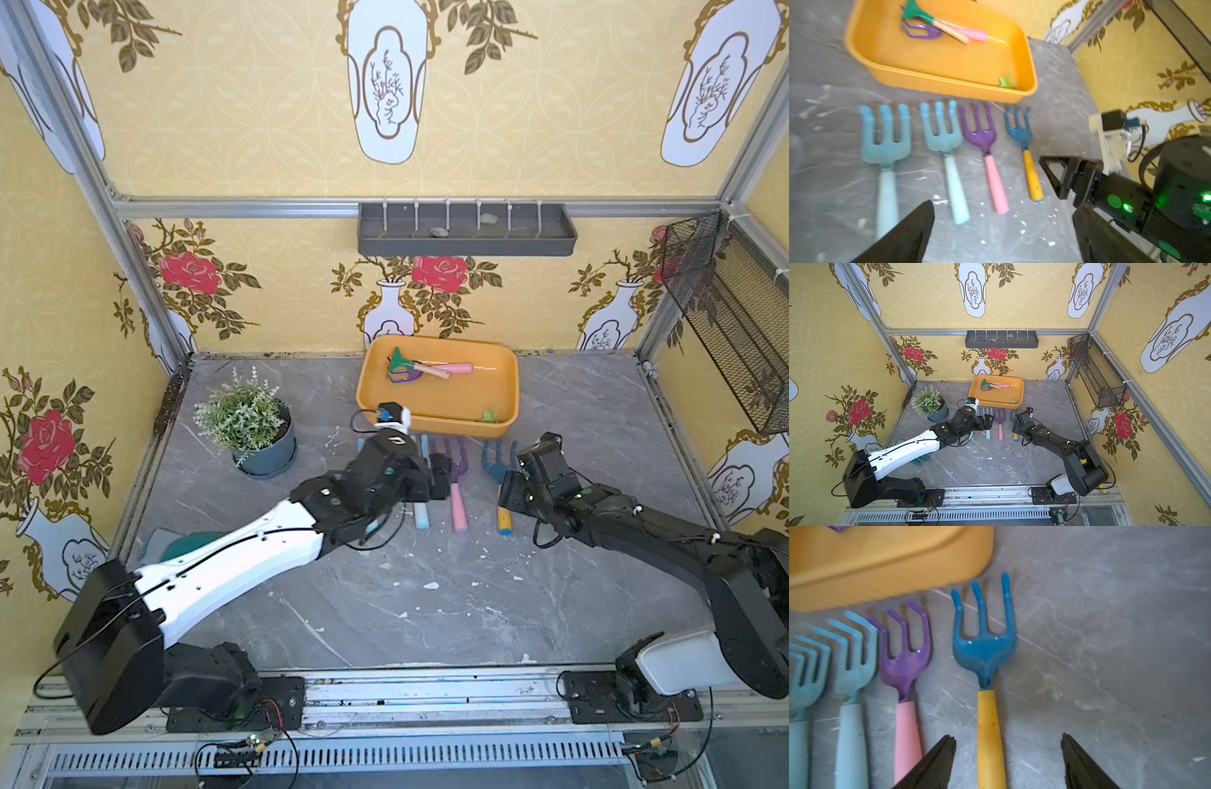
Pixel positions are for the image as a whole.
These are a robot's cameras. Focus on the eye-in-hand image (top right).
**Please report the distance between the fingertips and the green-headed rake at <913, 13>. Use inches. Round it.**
17 in

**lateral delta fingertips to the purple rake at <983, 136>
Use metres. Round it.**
0.04 m to the left

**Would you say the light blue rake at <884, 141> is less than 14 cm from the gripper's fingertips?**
No

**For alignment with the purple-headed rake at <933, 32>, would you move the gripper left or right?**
Left

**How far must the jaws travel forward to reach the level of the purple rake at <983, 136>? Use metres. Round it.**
0.21 m

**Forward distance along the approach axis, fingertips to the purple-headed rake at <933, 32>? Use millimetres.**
358 mm

